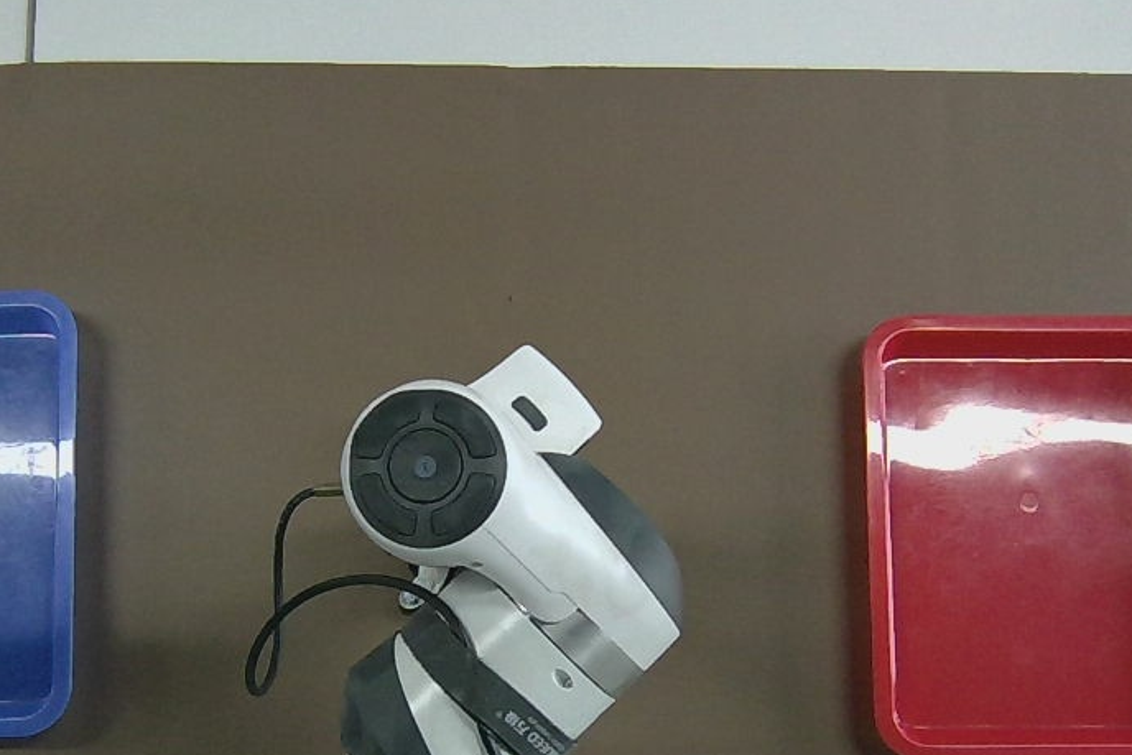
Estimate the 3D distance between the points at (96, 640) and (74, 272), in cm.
28.9
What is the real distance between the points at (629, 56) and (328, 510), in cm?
43.8
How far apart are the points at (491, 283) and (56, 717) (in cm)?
46.2
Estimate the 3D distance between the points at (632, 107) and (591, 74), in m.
0.042
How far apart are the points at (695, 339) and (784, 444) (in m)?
0.107
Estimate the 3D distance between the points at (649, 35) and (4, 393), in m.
0.586
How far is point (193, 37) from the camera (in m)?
0.912
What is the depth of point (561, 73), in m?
0.900
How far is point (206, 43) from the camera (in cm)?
91.0
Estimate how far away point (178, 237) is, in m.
0.886
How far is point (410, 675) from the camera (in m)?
0.506
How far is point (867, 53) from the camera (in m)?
0.902
